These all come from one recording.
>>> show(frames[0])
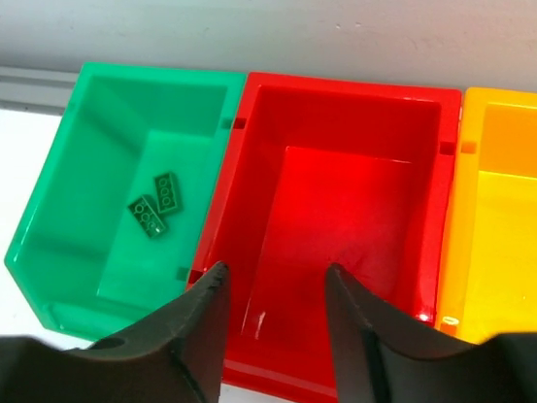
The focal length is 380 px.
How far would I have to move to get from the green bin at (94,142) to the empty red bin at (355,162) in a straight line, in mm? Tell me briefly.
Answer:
185mm or so.
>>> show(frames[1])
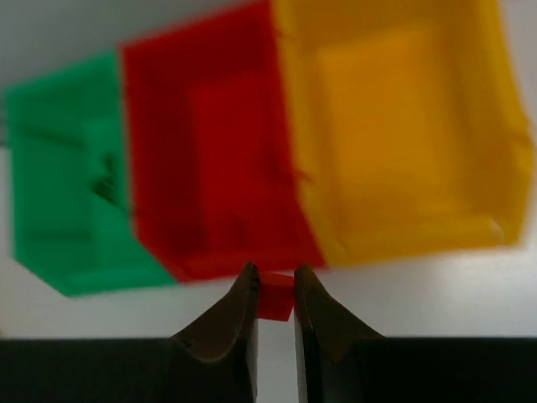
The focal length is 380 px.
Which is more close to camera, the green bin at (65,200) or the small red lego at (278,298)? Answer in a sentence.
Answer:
The closer one is the small red lego.
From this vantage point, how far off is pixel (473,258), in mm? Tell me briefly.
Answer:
Approximately 255mm.
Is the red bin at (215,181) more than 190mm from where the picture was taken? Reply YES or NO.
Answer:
YES.
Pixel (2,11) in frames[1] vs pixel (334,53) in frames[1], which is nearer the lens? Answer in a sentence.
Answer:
Pixel (334,53) in frames[1] is nearer.
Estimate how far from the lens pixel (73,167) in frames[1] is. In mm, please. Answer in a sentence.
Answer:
The camera is 362mm from pixel (73,167) in frames[1].
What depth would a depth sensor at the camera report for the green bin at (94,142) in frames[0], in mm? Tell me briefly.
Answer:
270mm.
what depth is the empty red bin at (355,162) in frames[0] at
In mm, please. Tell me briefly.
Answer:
Close to 275mm.
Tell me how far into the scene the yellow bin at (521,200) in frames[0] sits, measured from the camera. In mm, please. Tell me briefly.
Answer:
Maybe 239mm.
